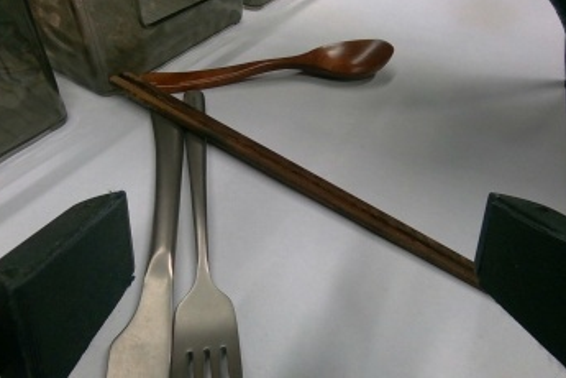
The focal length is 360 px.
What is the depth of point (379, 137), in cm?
22.2
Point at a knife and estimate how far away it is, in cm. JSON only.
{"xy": [158, 255], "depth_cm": 14.7}
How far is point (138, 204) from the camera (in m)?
0.168
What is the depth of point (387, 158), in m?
0.210
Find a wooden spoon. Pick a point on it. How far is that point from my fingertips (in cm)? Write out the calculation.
Where the fingertips would meet: at (302, 204), depth ≈ 11.4 cm
Wooden spoon: at (319, 61), depth ≈ 24.9 cm
Forward = object depth - fingertip depth = 24.9 - 11.4 = 13.5 cm
Right of the fingertips ≈ 2.3 cm
Down from the fingertips ≈ -9.1 cm
Total distance = sqrt(forward^2 + right^2 + down^2) = sqrt(13.5^2 + 2.3^2 + (-9.1)^2) = 16.4 cm
